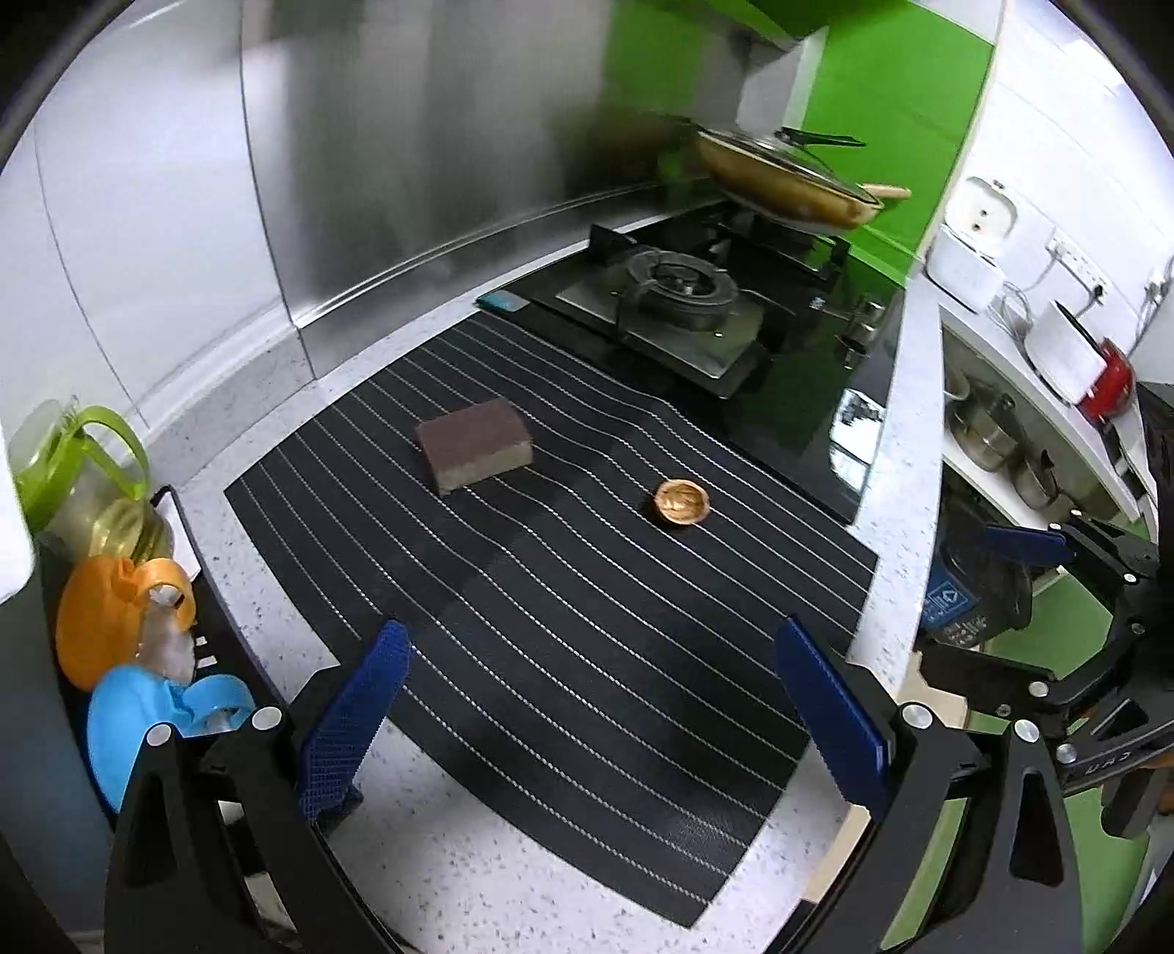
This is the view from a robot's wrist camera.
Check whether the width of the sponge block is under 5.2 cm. nope
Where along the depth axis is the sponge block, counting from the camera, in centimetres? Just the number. 29.2
